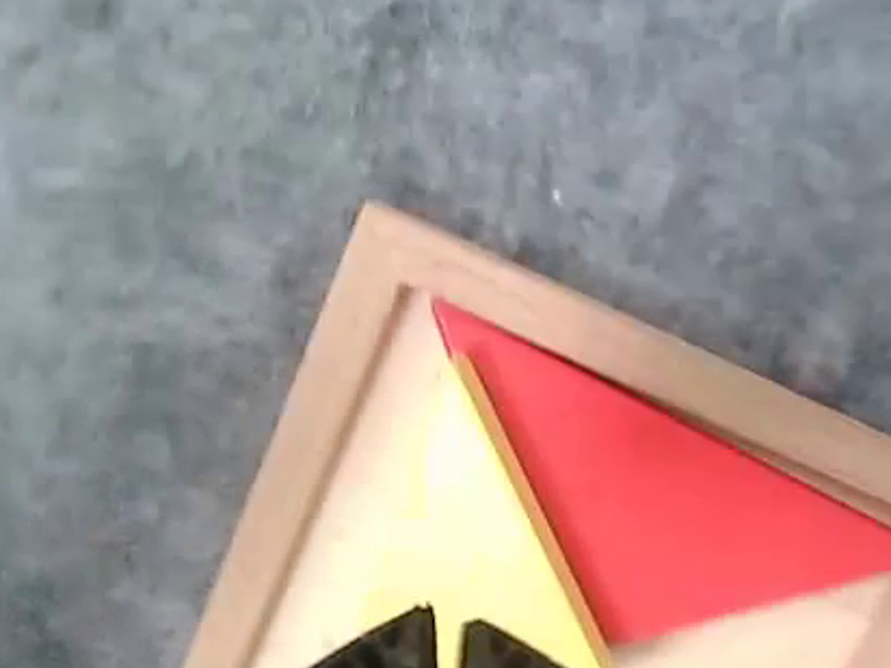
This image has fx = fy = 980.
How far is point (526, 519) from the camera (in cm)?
16.3
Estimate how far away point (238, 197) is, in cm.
16.9
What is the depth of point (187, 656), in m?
0.196
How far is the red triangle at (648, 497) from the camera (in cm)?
17.9
